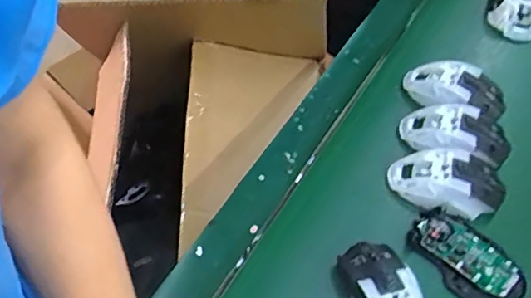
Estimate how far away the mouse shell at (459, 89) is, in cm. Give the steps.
Edge pixels: (401, 82), (504, 102)
Real span: about 12.4 cm
Span in the image = sqrt((504 - 401)^2 + (102 - 82)^2) = 105 px
Focal length: about 530 px
Depth = focal length * real span / span in the image = 530 * 12.4 / 105 = 62.6 cm
